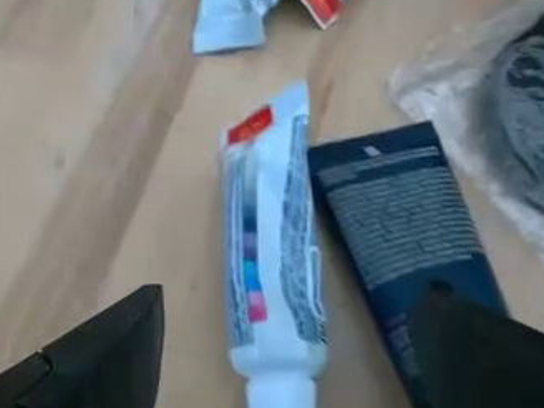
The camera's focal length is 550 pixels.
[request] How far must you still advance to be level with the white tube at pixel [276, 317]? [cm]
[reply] ~2.3 centimetres
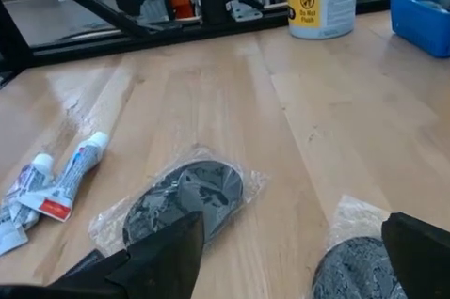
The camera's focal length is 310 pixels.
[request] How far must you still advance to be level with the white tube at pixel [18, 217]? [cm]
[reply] ~10.8 centimetres
